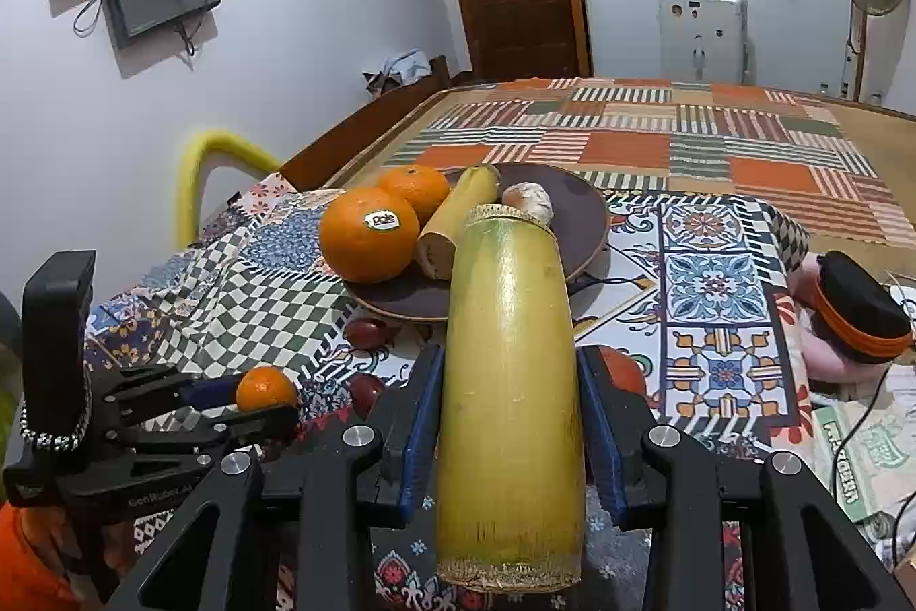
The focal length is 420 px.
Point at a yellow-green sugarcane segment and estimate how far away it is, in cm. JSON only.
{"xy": [512, 468], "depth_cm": 8.5}
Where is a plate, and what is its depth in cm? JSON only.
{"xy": [411, 294], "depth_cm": 26.8}
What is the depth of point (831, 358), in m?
0.322
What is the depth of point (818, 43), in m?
1.421
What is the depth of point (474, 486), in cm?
8.4
